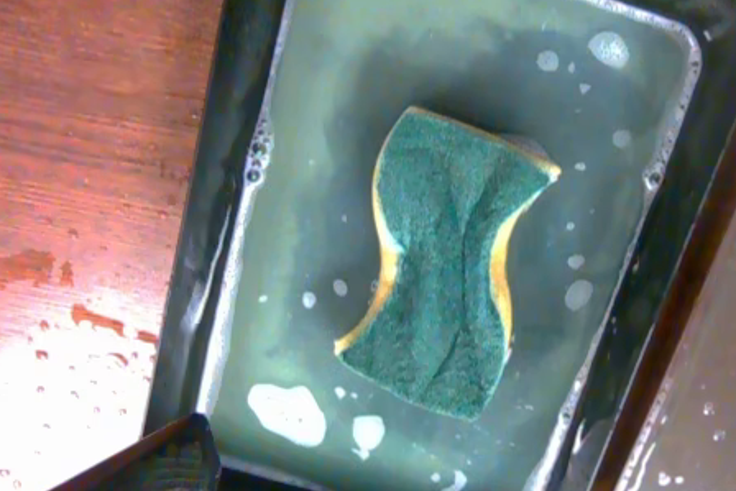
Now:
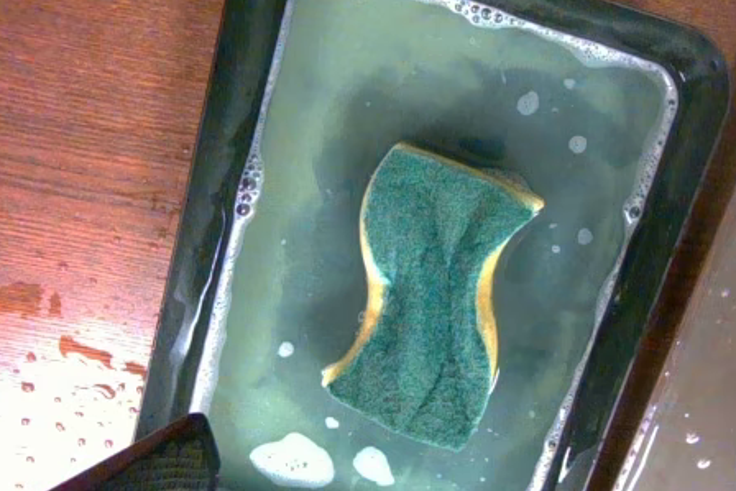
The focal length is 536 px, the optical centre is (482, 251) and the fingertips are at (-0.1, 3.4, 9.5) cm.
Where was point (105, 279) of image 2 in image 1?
[116, 247]
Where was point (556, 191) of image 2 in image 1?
[573, 157]
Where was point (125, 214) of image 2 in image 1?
[134, 181]
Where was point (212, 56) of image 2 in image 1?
[219, 17]
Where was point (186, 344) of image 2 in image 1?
[198, 313]
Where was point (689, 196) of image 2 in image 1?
[713, 160]
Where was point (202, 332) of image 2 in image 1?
[214, 301]
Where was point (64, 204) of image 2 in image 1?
[73, 171]
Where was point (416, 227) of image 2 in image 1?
[430, 193]
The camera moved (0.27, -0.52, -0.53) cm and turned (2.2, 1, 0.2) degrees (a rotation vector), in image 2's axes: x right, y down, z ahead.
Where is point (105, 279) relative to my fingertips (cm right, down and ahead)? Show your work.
In image 1: (116, 247)
Lens distortion: small, but there's too little parallax to triangulate reliably
Depth by eye ~ 24.6 cm
Right of the camera ~ -17.5 cm
Down from the camera ~ 1.3 cm
Offset = (right, down, depth) - fingertips = (-17.5, 1.3, 24.6) - (-0.1, 3.4, 9.5) = (-17.4, -2.1, 15.1) cm
Between the fingers? no
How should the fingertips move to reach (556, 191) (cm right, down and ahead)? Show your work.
In image 1: (573, 157)
Lens distortion: small
Corrected for the turn = (573, 157) rotated by (-2.2, -1, -0.2) degrees = (563, 178)
Disparity in y = 178 - 191 = -13 px
Pixels from centre = 178 - 251 = -73 px
Depth = (focal length * move down - pixels from centre * move ahead) / disparity = (536 * (-0.52) - (-73) * (-0.53)) / (-13) = (-278.72 - 38.69) / (-13) = -317.41 / (-13) = 24.4 cm
Right of the camera = (x - centre x) * depth / focal length = (556 - 482) * 24.4 / 536 = 3.4 cm
Down from the camera = (y - centre y) * depth / focal length = (191 - 251) * 24.4 / 536 = -2.7 cm
Offset = (right, down, depth) - fingertips = (3.4, -2.7, 24.4) - (-0.1, 3.4, 9.5) = (3.5, -6.1, 14.9) cm
Between the fingers? no
